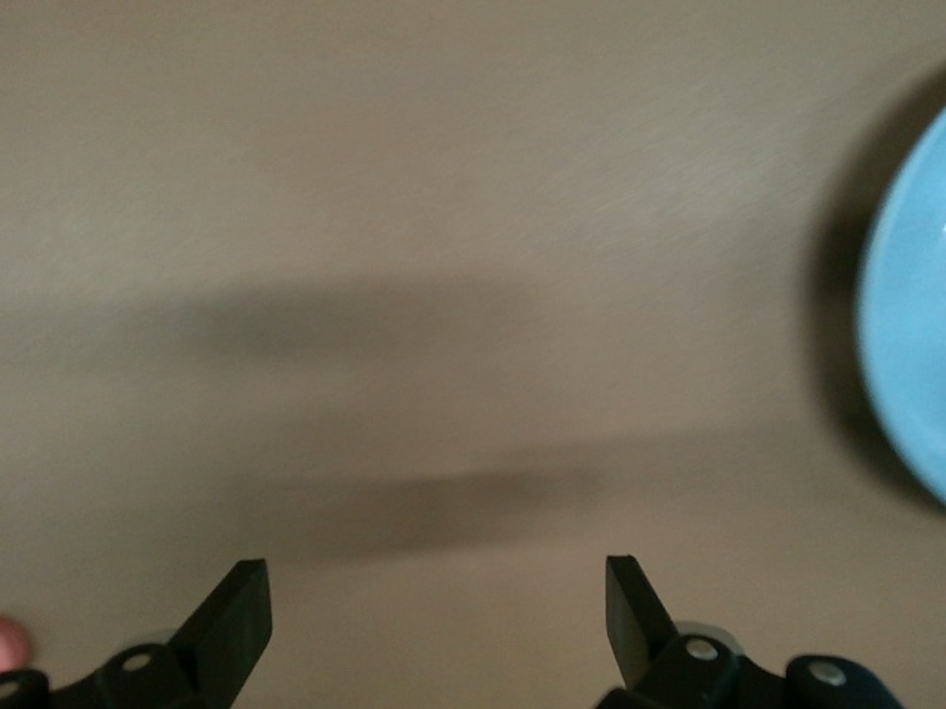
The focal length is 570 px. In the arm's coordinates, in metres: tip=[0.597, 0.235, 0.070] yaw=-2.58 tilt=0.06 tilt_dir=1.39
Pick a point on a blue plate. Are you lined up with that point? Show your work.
Blue plate: at (902, 299)
Spot straight below the gripper: (455, 472)
Error right in the picture ≈ 0.171 m
Error up in the picture ≈ 0.069 m
Picture right, in the arm's axes = (cos(yaw), sin(yaw)) = (cos(-2.58), sin(-2.58)) = (-0.846, -0.533)
Picture up, in the arm's axes = (-sin(yaw), cos(yaw)) = (0.533, -0.846)
Move = error right × picture right + error up × picture up = 0.171 × (-0.846, -0.533) + 0.069 × (0.533, -0.846) = (-0.108, -0.150) m
New position = tip + move = (0.597, 0.235) + (-0.108, -0.150) = (0.489, 0.085) m
Length of the move = √((-0.108)² + (-0.150)²) = 0.185 m
Lined up (within 0.02 m)? 0.185 ≥ 0.02, so no
